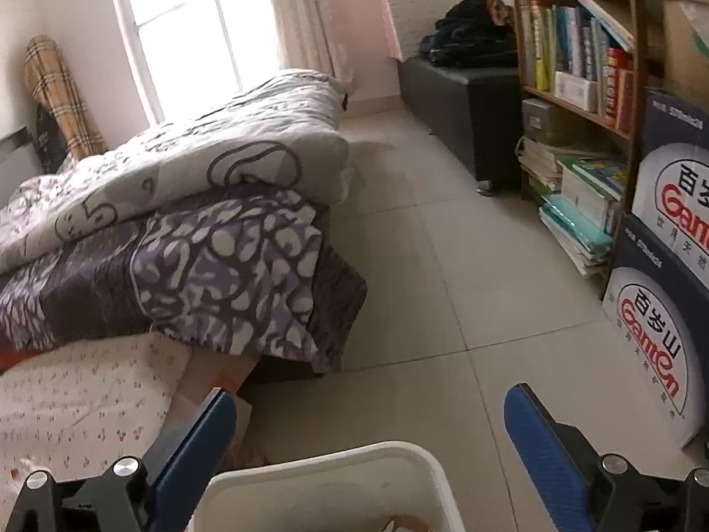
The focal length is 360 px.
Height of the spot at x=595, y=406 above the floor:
0.0 cm
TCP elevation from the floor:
43.7 cm
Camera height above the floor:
54.8 cm
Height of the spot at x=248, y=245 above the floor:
33.1 cm
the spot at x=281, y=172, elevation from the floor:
37.3 cm
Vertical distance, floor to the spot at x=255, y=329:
23.8 cm
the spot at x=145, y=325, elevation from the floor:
26.0 cm
